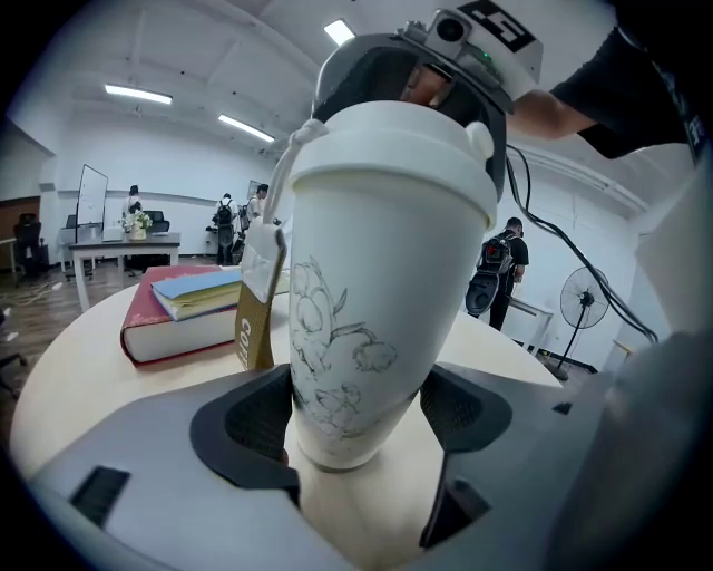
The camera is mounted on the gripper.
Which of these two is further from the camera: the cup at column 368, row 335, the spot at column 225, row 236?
I think the spot at column 225, row 236.
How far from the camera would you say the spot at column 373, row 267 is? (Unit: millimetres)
I'd estimate 39 mm.
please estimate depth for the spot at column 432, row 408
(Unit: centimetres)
Looks like 6.8 cm.
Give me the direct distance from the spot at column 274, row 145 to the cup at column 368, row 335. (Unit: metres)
Straight line: 5.385 m.
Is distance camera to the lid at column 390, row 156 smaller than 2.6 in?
yep
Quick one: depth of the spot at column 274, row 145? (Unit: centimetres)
Depth: 340.4 cm.
